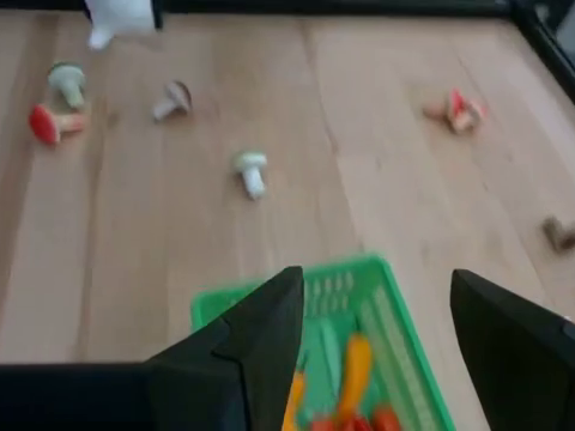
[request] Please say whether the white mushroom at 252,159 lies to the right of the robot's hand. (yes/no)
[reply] No.
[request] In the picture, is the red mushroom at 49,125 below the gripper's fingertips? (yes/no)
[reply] No.
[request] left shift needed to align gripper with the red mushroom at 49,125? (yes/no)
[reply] Yes.
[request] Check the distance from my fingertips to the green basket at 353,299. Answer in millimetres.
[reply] 152 millimetres.
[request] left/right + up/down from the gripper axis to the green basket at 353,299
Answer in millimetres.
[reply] Left by 5 millimetres / down by 85 millimetres.
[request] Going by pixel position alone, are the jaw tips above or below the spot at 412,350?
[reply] Above.
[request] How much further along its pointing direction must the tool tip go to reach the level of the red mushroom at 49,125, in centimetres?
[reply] 19.8 centimetres.
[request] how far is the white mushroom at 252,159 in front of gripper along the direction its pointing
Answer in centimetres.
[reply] 19.8 centimetres.
